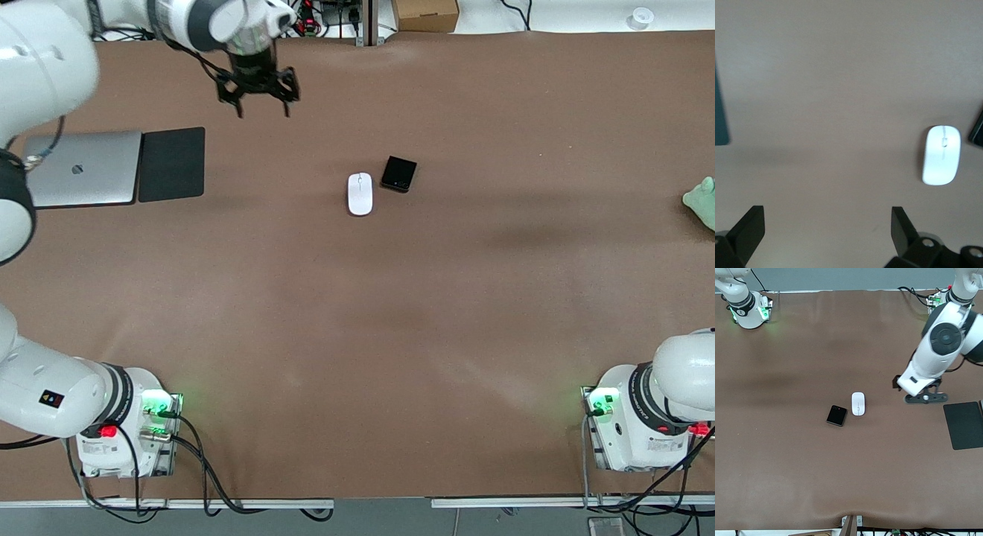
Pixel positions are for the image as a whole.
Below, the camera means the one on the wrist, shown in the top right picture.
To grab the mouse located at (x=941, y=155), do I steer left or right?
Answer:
right
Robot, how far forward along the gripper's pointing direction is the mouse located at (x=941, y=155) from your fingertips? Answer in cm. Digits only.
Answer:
21.2
